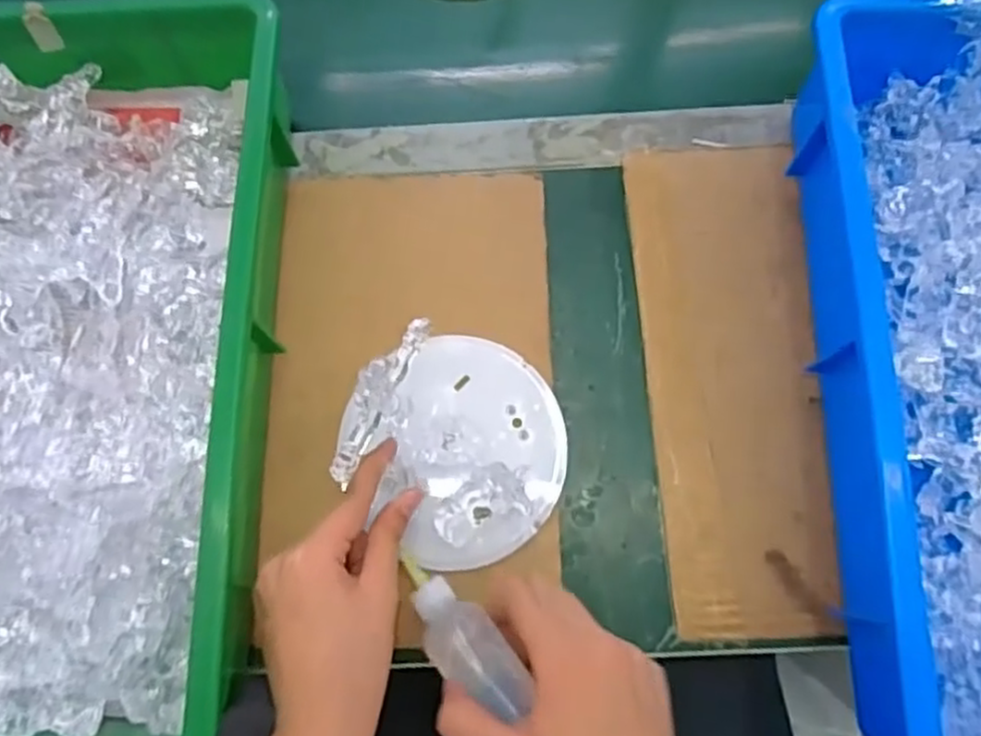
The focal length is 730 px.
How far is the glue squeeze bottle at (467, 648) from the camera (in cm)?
36.1
